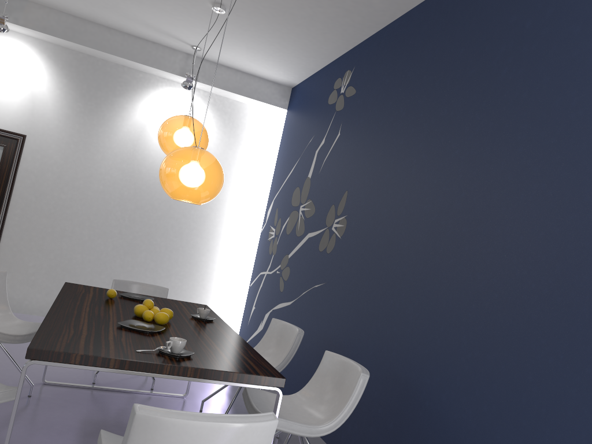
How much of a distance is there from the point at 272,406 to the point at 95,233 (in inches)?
163

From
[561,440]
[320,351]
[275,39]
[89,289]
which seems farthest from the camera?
[275,39]

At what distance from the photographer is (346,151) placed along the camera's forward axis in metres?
4.74

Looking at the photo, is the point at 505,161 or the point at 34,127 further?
the point at 34,127

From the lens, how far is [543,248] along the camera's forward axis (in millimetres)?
2410

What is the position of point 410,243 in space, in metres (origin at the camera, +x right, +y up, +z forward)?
(0.77, -0.14, 3.45)

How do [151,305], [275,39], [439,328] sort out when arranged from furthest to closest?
[275,39] > [151,305] > [439,328]

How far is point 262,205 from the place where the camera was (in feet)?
23.1

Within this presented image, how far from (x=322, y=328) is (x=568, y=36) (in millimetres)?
2848

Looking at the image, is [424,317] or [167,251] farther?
[167,251]

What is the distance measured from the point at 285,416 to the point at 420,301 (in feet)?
3.53

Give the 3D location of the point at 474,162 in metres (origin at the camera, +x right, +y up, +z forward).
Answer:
(1.05, 0.35, 3.01)

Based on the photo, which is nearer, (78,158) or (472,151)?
(472,151)

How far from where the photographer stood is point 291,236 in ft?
18.4

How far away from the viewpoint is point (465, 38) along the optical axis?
3.37 m

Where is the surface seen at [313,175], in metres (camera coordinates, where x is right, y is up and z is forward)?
(0.19, 0.49, 5.39)

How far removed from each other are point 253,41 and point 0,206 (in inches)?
137

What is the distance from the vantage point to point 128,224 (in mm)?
6436

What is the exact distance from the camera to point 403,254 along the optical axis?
11.5ft

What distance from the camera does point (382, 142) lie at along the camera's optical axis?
413 cm

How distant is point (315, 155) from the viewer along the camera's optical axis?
17.9 ft

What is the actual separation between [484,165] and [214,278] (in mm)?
4584

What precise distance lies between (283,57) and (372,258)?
2963mm
